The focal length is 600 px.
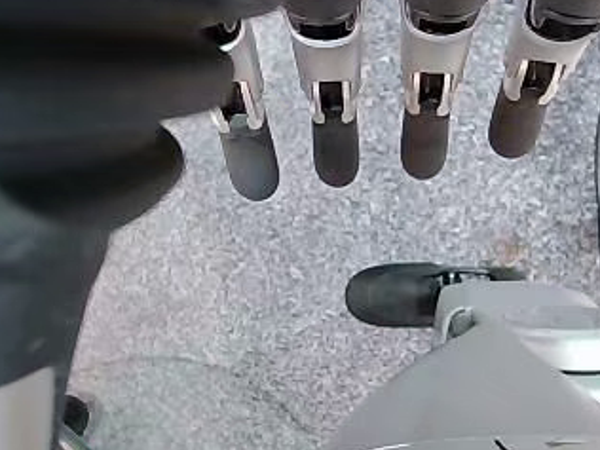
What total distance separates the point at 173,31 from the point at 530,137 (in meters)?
0.142

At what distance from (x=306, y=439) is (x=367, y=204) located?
0.895 feet

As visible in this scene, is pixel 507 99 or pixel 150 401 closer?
pixel 507 99

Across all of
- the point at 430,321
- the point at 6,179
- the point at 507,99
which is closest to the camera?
the point at 6,179

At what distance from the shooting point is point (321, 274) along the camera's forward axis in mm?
674

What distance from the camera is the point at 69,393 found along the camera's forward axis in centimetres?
74.3

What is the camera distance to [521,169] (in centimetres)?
64.8

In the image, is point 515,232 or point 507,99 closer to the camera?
point 507,99

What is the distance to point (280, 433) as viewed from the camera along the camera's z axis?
25.91 inches

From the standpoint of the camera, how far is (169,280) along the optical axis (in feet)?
2.361

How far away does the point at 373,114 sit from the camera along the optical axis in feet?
2.273

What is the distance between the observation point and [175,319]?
713mm

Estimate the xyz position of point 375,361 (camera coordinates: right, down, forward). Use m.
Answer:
(0.083, 0.151, 0.644)

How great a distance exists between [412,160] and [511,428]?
3.52 inches

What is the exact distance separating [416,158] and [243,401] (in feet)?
1.781

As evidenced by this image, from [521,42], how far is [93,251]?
4.59 inches

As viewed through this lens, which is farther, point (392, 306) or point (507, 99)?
point (392, 306)

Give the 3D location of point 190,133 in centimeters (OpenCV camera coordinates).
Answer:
(-12.2, -10.2, 73.5)

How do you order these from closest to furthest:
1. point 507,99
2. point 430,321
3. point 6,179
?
point 6,179
point 507,99
point 430,321

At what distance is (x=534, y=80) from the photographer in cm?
15.4

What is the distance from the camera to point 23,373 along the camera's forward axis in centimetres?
5.9

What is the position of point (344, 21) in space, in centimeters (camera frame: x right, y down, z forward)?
(1.0, -4.2, 13.3)

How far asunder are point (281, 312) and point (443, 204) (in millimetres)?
218
